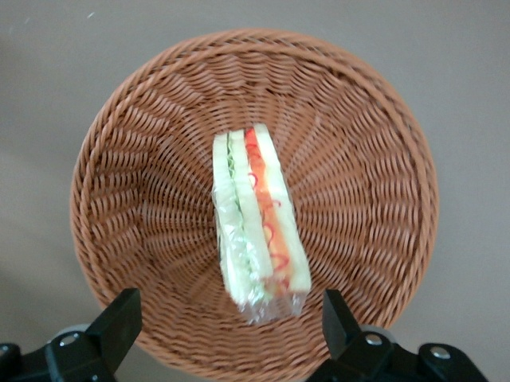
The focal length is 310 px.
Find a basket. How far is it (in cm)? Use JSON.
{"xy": [366, 166], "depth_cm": 28.2}
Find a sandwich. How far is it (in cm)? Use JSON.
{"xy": [256, 219], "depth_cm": 19.9}
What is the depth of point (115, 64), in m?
0.279
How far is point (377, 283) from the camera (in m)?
0.275
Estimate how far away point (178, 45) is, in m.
0.223
